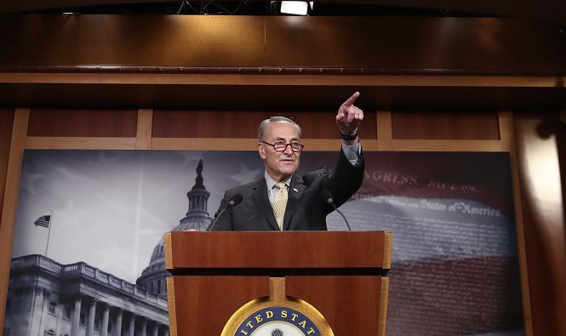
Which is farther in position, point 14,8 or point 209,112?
point 209,112

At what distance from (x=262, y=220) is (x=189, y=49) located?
232cm

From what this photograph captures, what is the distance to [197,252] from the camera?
1.91 m

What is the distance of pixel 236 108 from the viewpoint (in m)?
4.73

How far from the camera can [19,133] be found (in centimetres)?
465

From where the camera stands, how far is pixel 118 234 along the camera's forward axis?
4402 millimetres

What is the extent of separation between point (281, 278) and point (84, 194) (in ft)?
9.69

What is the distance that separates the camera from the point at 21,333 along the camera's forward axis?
418cm

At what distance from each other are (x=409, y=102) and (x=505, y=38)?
778 mm

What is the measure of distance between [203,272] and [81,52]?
302 centimetres

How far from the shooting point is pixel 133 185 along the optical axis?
452cm

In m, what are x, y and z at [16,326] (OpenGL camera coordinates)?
(-1.72, -1.03, -4.19)

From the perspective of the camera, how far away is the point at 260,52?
177 inches

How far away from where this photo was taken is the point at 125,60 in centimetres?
443

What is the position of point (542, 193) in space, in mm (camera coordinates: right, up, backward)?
(1821, -180, -4561)

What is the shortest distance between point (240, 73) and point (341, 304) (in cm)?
279

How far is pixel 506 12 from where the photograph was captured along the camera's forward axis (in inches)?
158

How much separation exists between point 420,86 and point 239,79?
1.22 meters

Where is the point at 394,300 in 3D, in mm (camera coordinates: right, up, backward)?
(737, -878, -4280)
